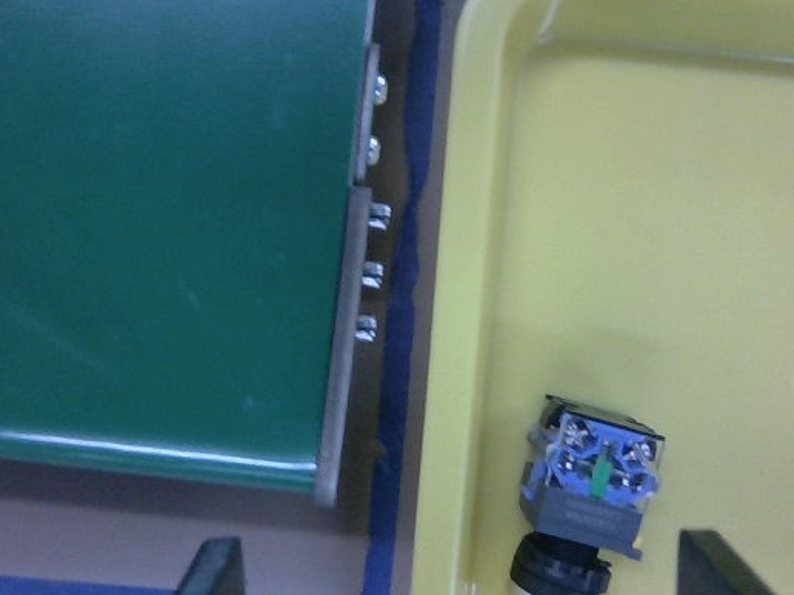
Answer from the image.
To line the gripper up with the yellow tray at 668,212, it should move 78 millimeters right and 75 millimeters up.
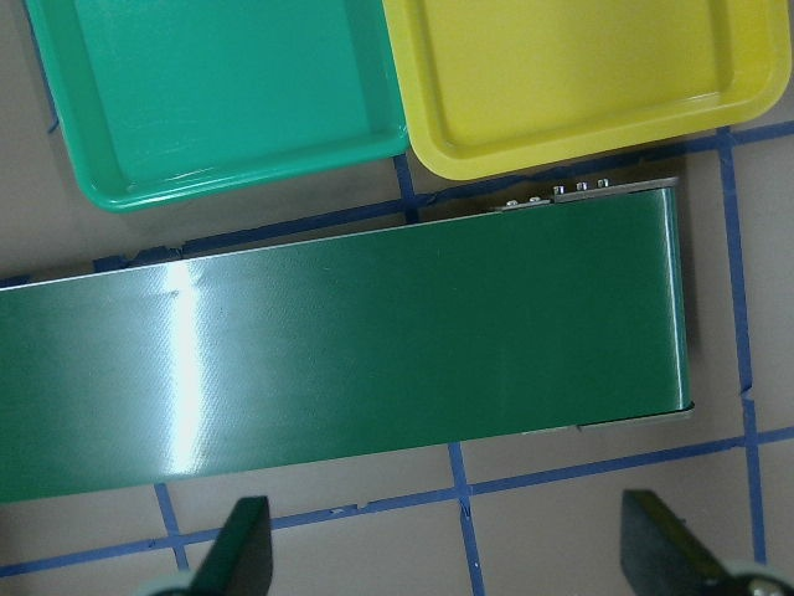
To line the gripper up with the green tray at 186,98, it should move 169 millimeters left and 174 millimeters up.
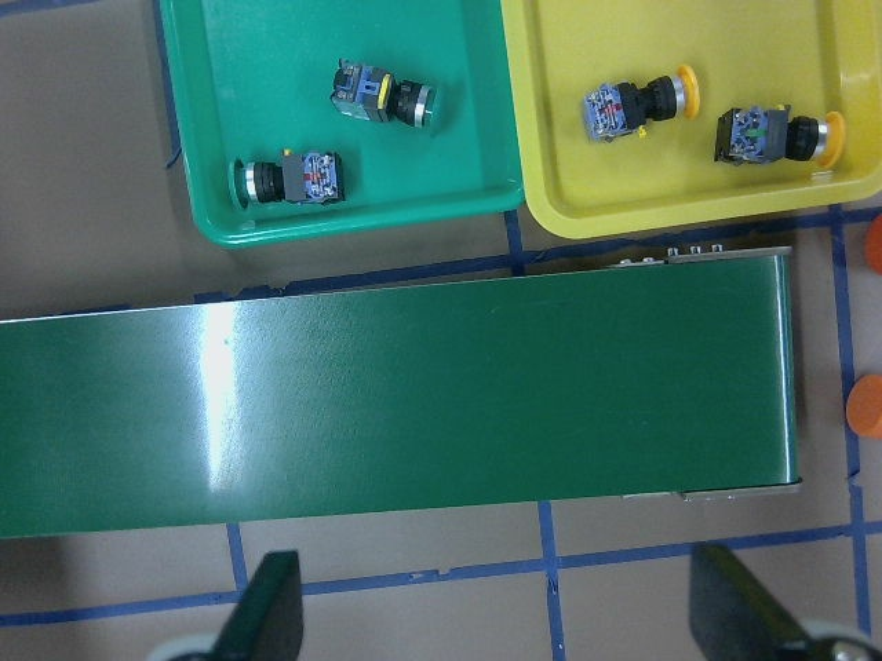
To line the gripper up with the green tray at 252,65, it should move 156 millimeters left and 220 millimeters up.
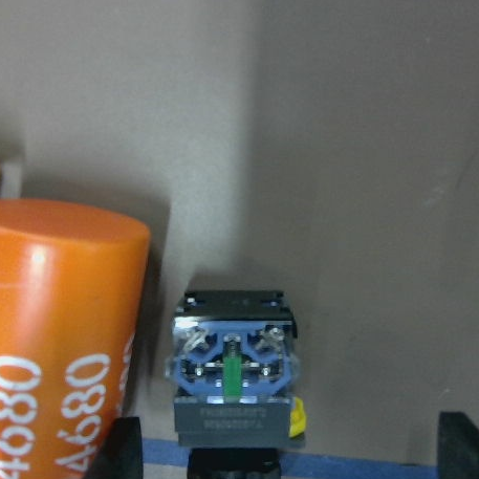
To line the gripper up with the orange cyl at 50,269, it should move 58 millimeters left and 58 millimeters up.
